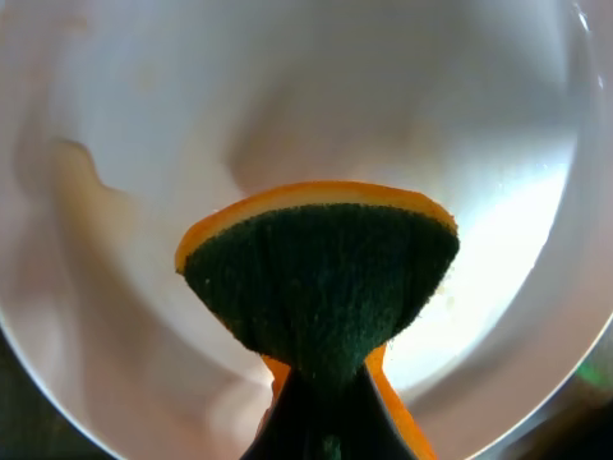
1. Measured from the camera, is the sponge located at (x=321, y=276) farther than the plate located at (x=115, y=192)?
no
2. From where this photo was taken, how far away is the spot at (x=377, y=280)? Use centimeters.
7.3 centimeters
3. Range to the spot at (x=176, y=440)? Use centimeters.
13.9 centimeters
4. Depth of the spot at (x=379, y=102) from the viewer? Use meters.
0.127 meters
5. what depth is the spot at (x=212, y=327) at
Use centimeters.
13.5 centimeters
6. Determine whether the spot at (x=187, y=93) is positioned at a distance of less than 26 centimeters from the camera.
yes
